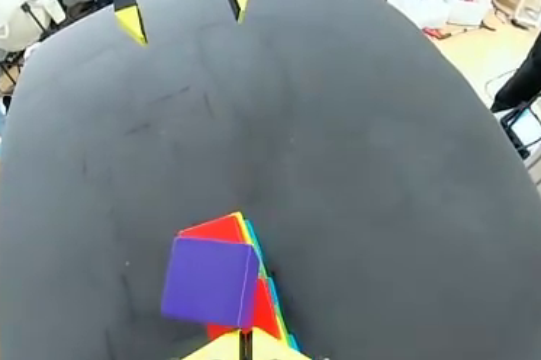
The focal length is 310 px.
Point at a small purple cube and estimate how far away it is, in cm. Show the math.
Pixel: (212, 275)
Opposite edges: (204, 323), (217, 241)
Size in pixels = √((217 - 204)² + (323 - 241)²) = 83 px
Physical size ≈ 3.0 cm
Depth = focal length · physical size / size in pixels = 310 · 3.0 / 83 = 11.2 cm
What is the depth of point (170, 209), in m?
0.287
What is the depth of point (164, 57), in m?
0.378
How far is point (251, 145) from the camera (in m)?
0.301
